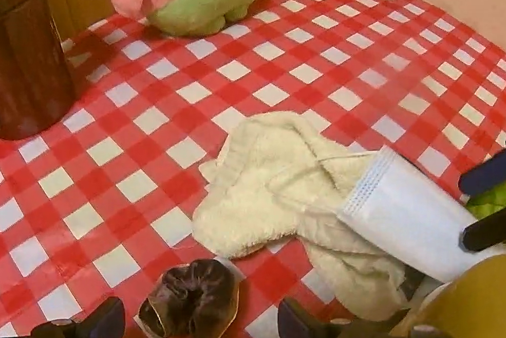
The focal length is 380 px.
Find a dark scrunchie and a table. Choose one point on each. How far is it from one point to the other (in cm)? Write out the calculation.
Dark scrunchie: pixel (190, 304), depth ~ 23.5 cm
Table: pixel (120, 163), depth ~ 34.1 cm
Offset in the image plane ~ 12.1 cm
Depth offset = 34.1 - 23.5 = 10.6 cm
Distance = sqrt(offset in the image plane**2 + depth offset**2) = sqrt(12.1**2 + 10.6**2) = 16.1 cm
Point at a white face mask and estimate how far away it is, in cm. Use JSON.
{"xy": [403, 215], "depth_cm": 20.1}
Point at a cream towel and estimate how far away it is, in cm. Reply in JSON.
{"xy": [264, 190], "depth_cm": 28.1}
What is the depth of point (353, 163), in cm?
24.1
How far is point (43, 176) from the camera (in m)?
0.338
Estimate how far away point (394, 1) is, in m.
0.473
